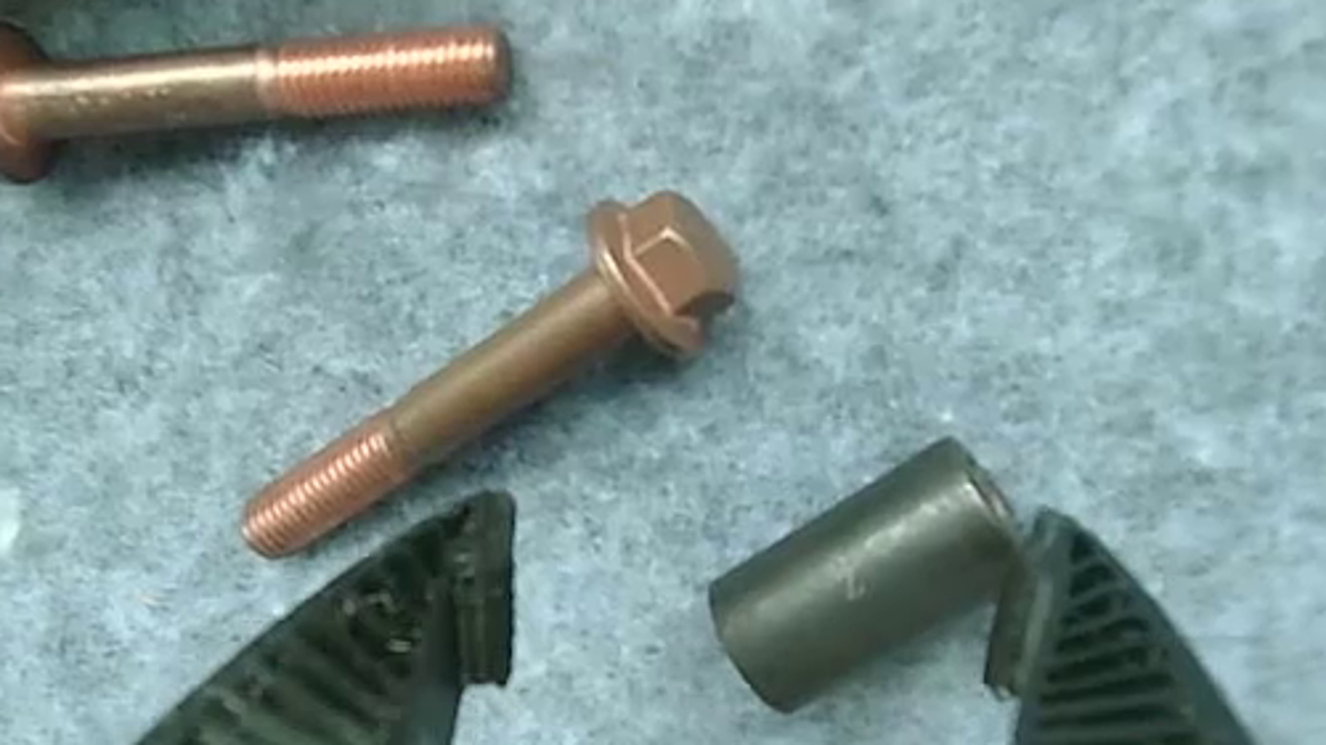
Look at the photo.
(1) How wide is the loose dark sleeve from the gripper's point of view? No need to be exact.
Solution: 16 millimeters.
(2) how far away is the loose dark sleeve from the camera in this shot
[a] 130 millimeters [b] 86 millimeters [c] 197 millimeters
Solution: a
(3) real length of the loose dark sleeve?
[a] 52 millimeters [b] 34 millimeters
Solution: b
